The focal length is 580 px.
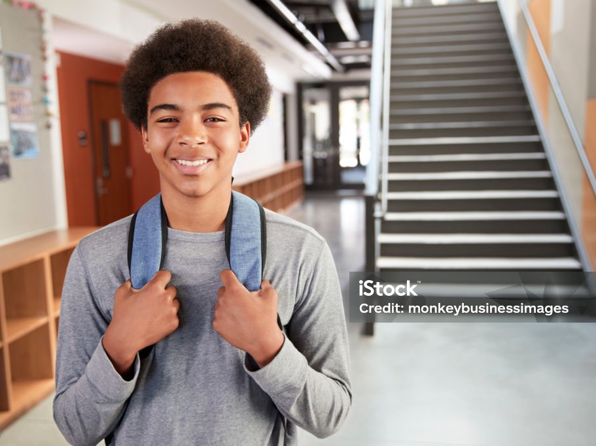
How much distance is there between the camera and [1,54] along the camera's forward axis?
143 inches

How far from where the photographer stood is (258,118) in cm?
119

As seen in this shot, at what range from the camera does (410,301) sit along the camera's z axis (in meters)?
5.05

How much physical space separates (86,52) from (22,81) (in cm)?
233

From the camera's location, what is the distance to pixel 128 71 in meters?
1.10

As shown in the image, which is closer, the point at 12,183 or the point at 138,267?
the point at 138,267

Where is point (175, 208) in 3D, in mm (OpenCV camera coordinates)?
(-218, -26, 1030)

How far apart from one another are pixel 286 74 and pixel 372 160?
882 cm

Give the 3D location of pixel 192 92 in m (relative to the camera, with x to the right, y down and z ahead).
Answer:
(-0.18, -0.22, 0.99)

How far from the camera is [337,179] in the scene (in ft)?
50.2

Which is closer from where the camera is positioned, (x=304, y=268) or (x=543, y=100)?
(x=304, y=268)

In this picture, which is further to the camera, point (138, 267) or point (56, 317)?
point (56, 317)

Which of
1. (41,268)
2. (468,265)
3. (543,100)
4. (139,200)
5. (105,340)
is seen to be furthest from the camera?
(139,200)

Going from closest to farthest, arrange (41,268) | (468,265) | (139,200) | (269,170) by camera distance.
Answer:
(41,268) < (468,265) < (139,200) < (269,170)

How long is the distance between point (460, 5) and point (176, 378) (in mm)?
8736

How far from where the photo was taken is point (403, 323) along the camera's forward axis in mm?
4843

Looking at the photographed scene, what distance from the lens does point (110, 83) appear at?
675 cm

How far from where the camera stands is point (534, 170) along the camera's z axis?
19.6 ft

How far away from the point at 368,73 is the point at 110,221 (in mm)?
9617

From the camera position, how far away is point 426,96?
7.09 metres

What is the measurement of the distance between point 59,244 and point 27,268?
9.6 inches

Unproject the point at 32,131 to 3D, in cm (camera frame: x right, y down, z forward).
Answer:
(-182, -63, 395)

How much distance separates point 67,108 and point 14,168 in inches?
92.4
